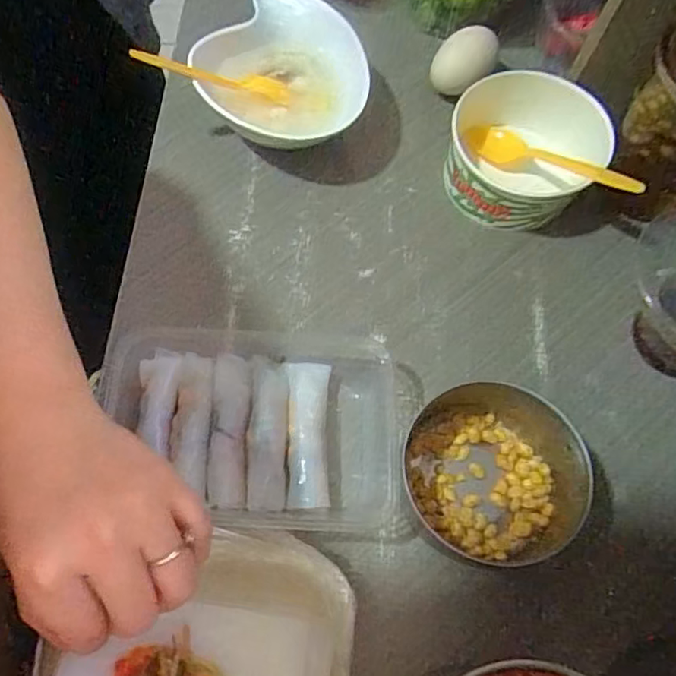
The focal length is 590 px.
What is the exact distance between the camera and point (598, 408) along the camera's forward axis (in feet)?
1.297

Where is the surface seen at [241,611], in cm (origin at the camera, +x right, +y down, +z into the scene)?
(-4.8, 13.4, 27.5)

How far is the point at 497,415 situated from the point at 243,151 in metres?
0.265

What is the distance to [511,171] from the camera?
46.1 cm

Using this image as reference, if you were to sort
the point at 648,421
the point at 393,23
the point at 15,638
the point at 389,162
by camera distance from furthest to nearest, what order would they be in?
the point at 393,23 > the point at 389,162 > the point at 648,421 > the point at 15,638

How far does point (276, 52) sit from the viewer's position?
1.528ft

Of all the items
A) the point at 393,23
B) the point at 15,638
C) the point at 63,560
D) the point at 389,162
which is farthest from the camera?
the point at 393,23

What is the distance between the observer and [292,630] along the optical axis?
27.7 cm

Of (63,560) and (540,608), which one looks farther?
(540,608)

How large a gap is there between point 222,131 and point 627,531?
0.383 m

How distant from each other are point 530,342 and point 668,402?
91 mm

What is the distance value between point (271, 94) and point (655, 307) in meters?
0.301

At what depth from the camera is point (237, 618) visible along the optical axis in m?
0.273

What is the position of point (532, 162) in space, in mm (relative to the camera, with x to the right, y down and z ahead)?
(130, -119, 437)

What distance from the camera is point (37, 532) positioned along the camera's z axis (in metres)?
0.209

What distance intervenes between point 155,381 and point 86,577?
5.96 inches

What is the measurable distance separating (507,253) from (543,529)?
192 mm

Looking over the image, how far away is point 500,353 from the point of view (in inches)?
16.08

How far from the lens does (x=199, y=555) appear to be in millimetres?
248

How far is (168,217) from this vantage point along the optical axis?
42.3 centimetres

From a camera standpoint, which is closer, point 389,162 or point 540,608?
point 540,608

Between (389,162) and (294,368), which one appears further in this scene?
(389,162)

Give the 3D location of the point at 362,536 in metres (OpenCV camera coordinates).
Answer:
(0.013, 0.119, 0.346)
